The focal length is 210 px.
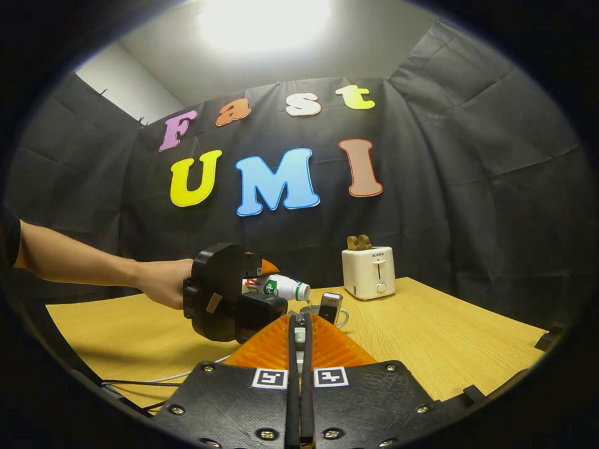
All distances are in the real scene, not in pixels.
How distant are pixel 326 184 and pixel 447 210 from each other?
520mm

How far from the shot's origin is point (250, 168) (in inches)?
33.79

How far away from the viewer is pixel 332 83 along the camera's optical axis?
0.968m

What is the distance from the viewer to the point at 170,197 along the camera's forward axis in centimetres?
86.0

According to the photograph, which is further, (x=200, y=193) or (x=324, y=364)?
(x=200, y=193)

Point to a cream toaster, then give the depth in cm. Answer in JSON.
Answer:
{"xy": [369, 272], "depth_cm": 49.7}

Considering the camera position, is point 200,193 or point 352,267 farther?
point 200,193

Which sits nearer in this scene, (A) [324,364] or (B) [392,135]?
(A) [324,364]

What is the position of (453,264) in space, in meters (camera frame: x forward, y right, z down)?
(0.577, 0.588, 0.168)

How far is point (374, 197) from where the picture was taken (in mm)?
775

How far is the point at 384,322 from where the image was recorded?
1.059 feet

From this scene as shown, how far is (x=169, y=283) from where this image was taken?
184 millimetres

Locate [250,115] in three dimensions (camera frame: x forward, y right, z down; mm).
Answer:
(983, -281, -729)

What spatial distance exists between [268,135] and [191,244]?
0.708 m

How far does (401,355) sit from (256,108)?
1346mm

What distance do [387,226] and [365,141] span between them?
1.505 ft

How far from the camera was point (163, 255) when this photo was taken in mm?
814

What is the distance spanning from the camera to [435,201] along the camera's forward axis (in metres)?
0.664
